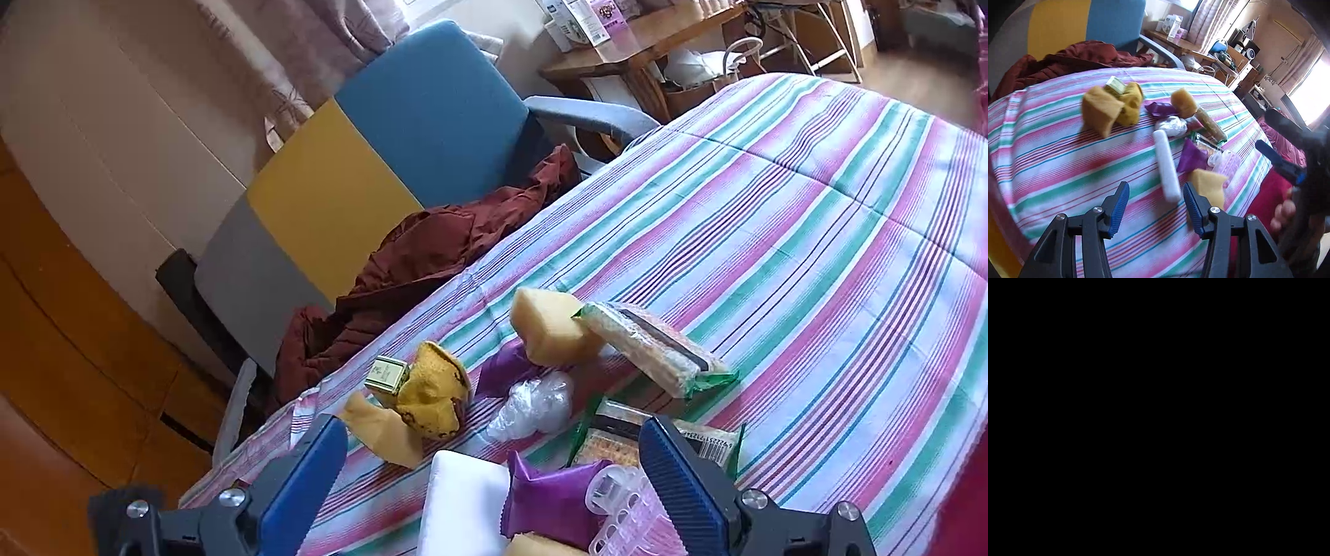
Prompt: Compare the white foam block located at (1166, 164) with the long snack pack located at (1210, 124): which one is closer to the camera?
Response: The white foam block

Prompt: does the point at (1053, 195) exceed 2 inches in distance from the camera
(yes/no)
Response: Yes

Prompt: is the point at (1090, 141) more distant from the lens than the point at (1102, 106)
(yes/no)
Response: Yes

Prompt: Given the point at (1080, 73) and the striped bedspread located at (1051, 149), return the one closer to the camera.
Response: The striped bedspread located at (1051, 149)

